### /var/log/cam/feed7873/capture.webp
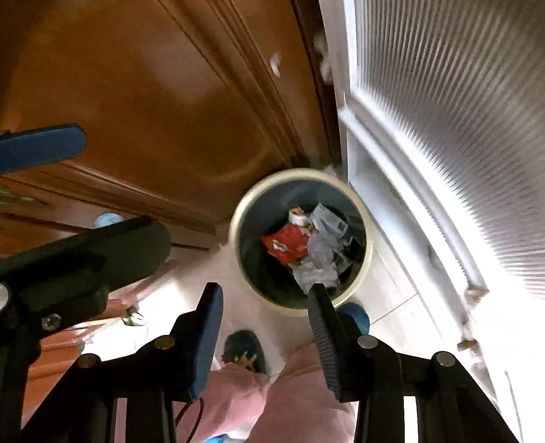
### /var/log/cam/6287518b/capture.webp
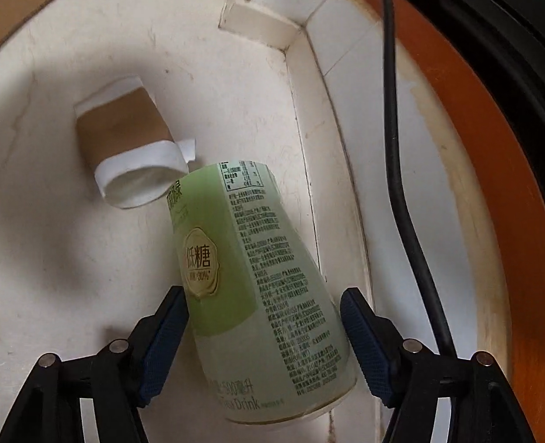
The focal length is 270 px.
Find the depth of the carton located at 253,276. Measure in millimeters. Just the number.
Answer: 100
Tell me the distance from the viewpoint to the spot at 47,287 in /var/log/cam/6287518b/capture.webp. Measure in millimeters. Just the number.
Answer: 111
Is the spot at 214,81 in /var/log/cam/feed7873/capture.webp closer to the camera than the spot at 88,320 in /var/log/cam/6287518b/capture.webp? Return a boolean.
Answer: false
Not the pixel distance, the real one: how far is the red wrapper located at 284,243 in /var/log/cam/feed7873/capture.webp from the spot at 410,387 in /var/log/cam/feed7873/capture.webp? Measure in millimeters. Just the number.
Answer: 489
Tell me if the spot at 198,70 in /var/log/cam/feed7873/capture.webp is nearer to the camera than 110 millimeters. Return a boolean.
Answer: false
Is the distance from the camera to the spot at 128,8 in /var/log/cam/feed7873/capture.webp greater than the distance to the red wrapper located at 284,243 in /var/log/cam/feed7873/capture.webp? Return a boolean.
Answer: false
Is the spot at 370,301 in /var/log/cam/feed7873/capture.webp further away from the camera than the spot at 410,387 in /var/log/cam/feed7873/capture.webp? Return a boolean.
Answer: true
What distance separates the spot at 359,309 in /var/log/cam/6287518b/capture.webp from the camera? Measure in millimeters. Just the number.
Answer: 96
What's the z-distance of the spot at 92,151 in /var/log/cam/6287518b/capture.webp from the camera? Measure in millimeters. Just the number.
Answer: 126
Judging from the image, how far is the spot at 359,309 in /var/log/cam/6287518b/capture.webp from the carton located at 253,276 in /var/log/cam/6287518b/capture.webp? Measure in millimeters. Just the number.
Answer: 43
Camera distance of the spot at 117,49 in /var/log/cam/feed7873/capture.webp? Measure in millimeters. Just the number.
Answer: 168
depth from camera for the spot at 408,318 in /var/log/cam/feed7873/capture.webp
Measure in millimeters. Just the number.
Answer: 556
